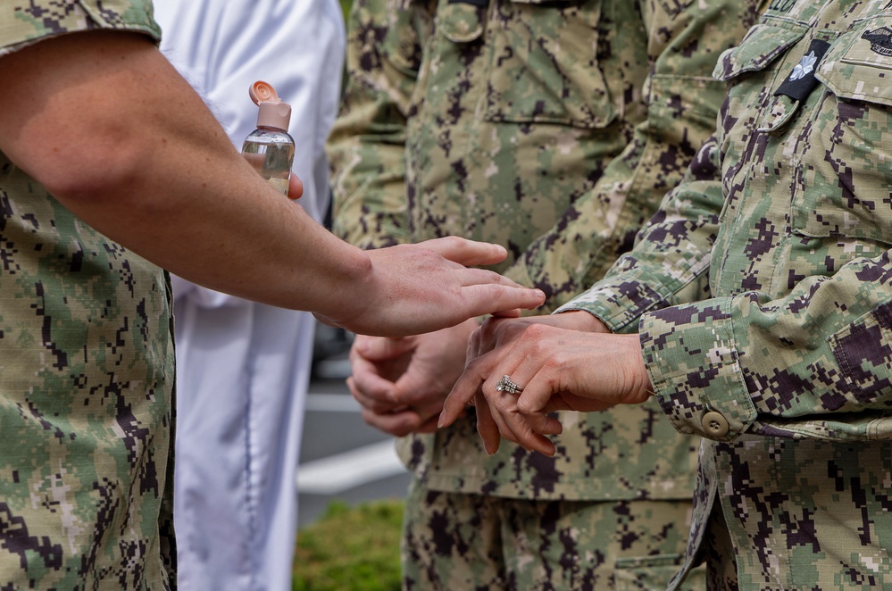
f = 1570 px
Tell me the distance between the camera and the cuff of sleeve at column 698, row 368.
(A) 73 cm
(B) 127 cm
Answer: (B)
